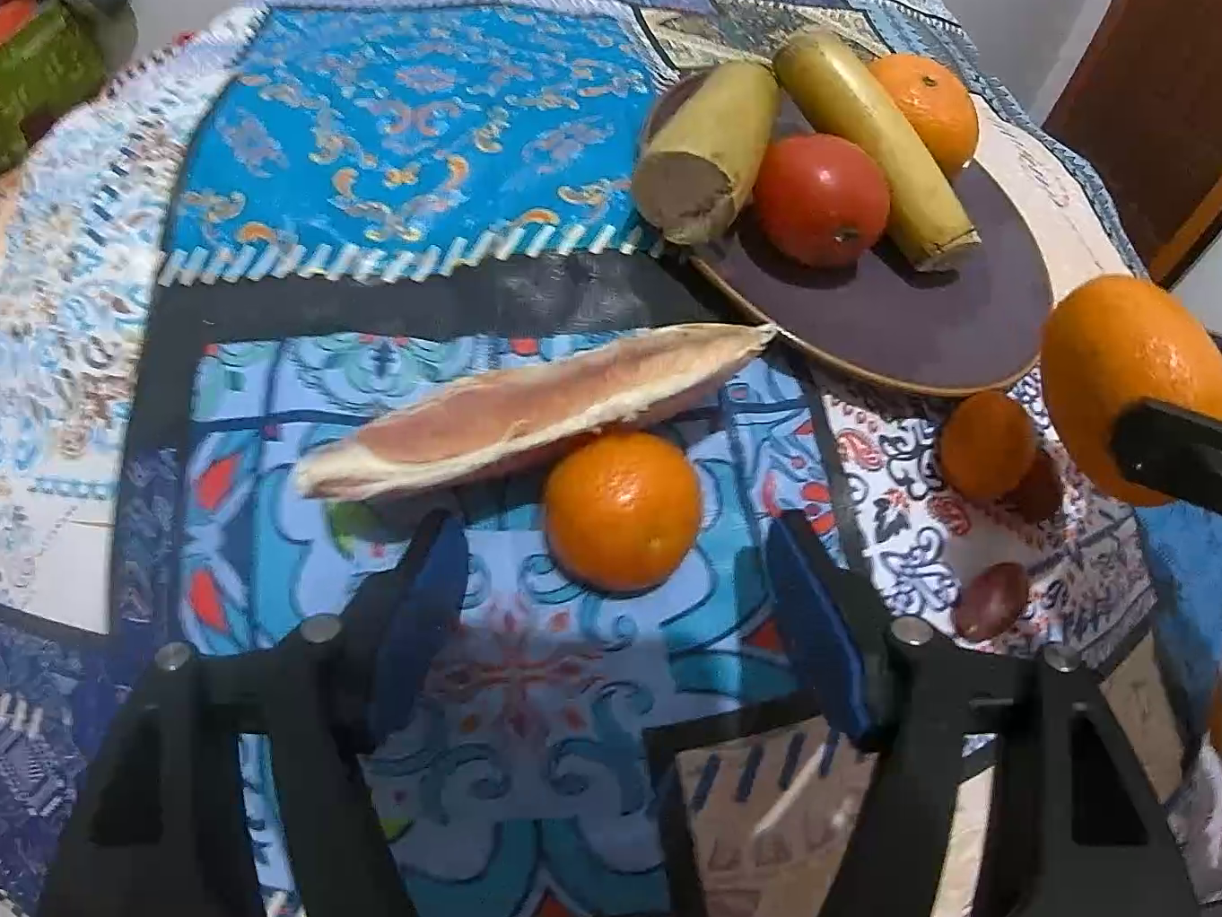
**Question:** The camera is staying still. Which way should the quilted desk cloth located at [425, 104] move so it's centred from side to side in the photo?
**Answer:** right

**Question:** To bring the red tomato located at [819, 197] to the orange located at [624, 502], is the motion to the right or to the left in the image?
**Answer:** left

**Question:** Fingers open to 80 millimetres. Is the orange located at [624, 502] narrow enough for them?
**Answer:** yes

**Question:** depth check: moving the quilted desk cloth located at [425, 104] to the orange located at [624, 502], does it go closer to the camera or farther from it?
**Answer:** closer

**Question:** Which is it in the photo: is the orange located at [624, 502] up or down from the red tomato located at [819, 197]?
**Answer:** down

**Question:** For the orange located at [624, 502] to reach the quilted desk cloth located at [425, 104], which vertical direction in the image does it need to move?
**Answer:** up

